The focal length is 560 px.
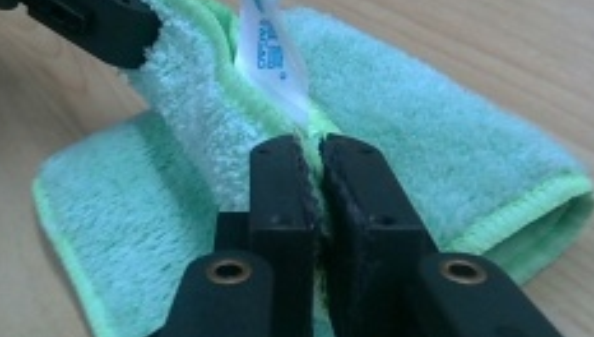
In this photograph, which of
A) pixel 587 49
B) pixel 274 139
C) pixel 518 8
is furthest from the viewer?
pixel 518 8

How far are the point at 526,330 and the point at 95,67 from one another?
23.5 cm

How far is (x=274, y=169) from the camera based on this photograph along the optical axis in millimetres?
88

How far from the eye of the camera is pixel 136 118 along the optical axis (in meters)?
0.211

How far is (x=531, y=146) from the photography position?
14.7cm

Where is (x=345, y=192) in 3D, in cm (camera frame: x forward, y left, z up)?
(8.5, -0.7, -0.4)

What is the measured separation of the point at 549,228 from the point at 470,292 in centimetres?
9.9

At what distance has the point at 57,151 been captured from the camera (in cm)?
20.6

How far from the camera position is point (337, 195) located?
87 millimetres

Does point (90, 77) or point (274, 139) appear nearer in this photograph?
point (274, 139)

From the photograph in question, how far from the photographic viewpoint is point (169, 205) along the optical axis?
0.582ft

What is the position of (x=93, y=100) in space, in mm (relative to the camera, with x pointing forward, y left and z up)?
(235, 89, 29)

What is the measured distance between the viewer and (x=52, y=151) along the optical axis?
214mm

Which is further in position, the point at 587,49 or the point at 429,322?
the point at 587,49

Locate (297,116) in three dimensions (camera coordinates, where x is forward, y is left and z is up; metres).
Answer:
(0.103, 0.000, 0.010)

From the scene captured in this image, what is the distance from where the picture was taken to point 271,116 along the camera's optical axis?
0.102m

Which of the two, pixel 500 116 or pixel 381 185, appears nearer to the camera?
pixel 381 185

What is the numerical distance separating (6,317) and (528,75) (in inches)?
7.74

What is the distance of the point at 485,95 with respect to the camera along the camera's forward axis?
8.05 inches

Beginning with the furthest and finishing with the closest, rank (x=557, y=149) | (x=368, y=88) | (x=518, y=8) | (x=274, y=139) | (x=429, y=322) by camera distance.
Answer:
1. (x=518, y=8)
2. (x=368, y=88)
3. (x=557, y=149)
4. (x=274, y=139)
5. (x=429, y=322)

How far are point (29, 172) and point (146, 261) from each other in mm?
78

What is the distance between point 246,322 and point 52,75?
0.231 metres

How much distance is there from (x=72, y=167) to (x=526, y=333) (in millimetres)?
172
